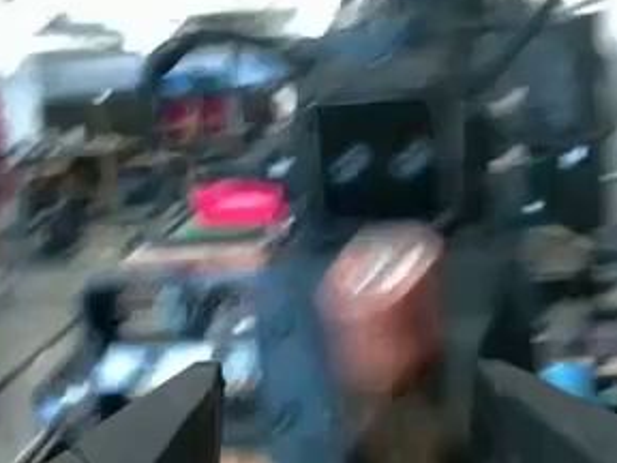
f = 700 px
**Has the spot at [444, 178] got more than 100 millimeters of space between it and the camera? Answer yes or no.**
Yes.

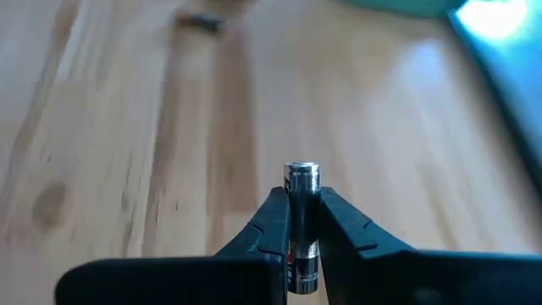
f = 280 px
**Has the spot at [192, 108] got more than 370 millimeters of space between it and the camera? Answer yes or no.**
No.

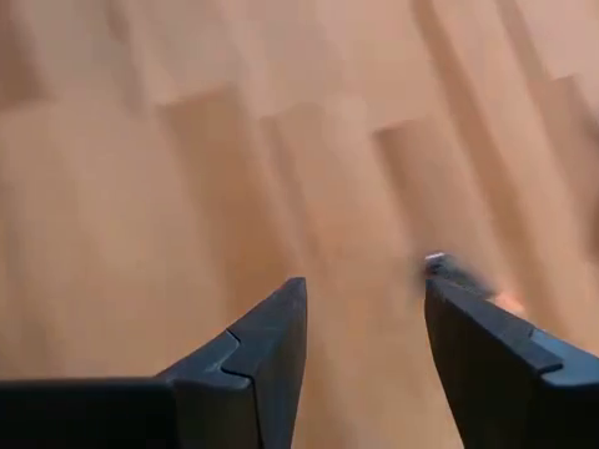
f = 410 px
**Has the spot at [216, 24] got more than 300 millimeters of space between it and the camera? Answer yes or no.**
No.

